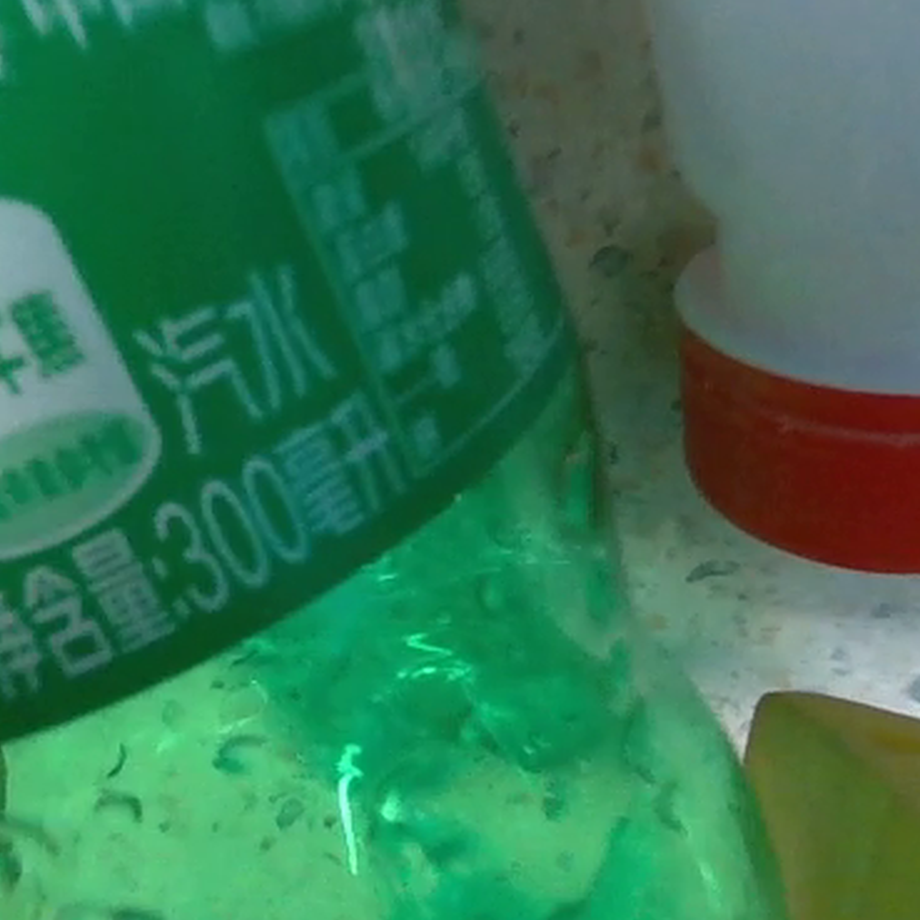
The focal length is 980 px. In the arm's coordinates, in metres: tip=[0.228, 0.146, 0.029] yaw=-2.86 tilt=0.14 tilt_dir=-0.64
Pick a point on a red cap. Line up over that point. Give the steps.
Red cap: pixel (888, 472)
Going straight down, the gripper lands at: (384, 623)
Error right in the picture ≈ 0.038 m
Error up in the picture ≈ 0.035 m
Picture right, in the arm's axes = (cos(yaw), sin(yaw)) = (cos(-2.86), sin(-2.86)) = (-0.961, -0.278)
Picture up, in the arm's axes = (-sin(yaw), cos(yaw)) = (0.278, -0.961)
Move = error right · picture right + error up · picture up = 0.038 · (-0.961, -0.278) + 0.035 · (0.278, -0.961) = (-0.027, -0.044) m
New position = tip + move = (0.228, 0.146) + (-0.027, -0.044) = (0.201, 0.102) m
Distance to move = √((-0.027)² + (-0.044)²) = 0.052 m
Lined up before moving (within 0.02 m)? 0.052 ≥ 0.02, so no
